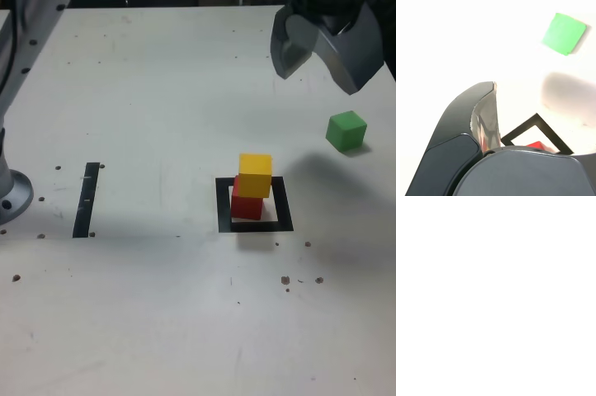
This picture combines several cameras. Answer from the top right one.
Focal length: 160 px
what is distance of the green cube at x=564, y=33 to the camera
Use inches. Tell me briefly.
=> The green cube at x=564, y=33 appears at a camera distance of 7.8 inches.
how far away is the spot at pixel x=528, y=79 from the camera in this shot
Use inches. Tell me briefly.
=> In camera coordinates, the spot at pixel x=528, y=79 has a depth of 10.3 inches.
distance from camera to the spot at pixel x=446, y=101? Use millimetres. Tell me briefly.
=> From the viewpoint of this photo, the spot at pixel x=446, y=101 is 315 millimetres away.
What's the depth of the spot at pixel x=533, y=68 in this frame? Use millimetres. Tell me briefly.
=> Relative to the camera, the spot at pixel x=533, y=68 sits at a depth of 255 millimetres.
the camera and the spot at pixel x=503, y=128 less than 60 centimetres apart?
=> yes
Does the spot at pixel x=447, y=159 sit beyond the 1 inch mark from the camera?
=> yes
